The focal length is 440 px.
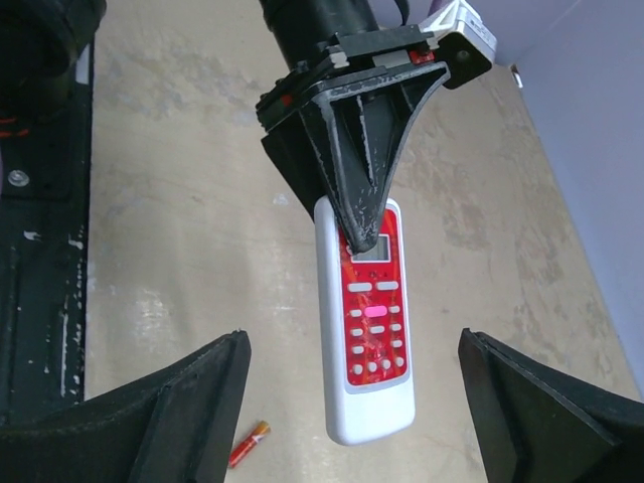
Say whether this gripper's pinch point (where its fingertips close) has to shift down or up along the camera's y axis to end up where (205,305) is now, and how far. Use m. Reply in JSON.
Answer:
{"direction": "down", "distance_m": 0.030}

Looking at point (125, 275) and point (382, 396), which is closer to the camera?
point (382, 396)

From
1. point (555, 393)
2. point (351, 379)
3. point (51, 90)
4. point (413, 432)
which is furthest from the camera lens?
point (413, 432)

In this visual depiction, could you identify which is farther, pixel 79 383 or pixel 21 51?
pixel 79 383

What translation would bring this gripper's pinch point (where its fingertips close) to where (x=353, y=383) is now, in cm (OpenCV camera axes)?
(0.5, 4.5, 7.5)

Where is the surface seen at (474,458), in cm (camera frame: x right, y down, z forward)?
(16.3, 23.2, 44.8)

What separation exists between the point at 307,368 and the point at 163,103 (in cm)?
31.2

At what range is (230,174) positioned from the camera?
0.472 m

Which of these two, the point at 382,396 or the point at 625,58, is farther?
the point at 625,58

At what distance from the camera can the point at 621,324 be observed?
650 mm

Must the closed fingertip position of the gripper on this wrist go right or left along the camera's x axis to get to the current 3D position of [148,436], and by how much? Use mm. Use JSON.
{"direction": "left", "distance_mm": 41}

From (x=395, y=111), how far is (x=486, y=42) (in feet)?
0.316

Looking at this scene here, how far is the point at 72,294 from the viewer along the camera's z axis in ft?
1.192

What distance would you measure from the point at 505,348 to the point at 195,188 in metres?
0.390

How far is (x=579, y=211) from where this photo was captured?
725mm

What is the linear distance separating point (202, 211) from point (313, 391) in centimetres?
20.4

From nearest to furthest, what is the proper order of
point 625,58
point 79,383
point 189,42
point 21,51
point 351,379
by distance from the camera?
point 351,379 < point 21,51 < point 79,383 < point 189,42 < point 625,58

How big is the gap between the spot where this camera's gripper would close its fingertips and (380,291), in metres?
0.095

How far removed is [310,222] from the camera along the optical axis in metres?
0.487

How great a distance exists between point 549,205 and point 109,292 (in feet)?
2.145

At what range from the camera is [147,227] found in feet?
1.353

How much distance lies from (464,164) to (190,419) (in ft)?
2.041

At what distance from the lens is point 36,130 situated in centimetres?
39.9

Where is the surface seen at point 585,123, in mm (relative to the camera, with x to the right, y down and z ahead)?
(464, -209, 732)

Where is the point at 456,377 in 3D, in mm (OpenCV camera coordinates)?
(153, 155, 482)

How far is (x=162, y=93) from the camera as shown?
479 mm

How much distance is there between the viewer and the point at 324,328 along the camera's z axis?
227mm
